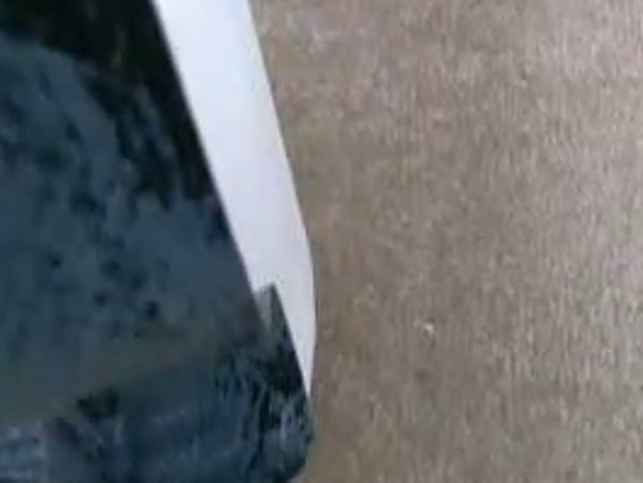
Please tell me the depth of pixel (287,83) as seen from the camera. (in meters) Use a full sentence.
From the viewpoint of this photo, pixel (287,83) is 0.355 m away.
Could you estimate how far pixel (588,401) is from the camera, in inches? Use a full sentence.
From the viewpoint of this photo, pixel (588,401) is 10.9 in away.
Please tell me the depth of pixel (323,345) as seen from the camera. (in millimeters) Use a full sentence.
The estimated depth of pixel (323,345) from the camera is 308 mm.
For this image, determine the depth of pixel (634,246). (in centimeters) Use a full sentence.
In camera coordinates, pixel (634,246) has a depth of 29.4 cm.
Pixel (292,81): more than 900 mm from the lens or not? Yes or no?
No.
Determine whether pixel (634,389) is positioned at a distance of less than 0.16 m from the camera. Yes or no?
No.
